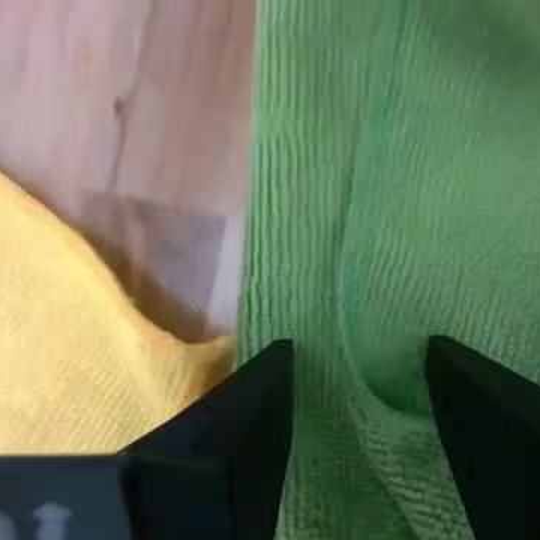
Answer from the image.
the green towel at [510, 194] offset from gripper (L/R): right: 3 cm
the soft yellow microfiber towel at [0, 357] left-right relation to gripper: left
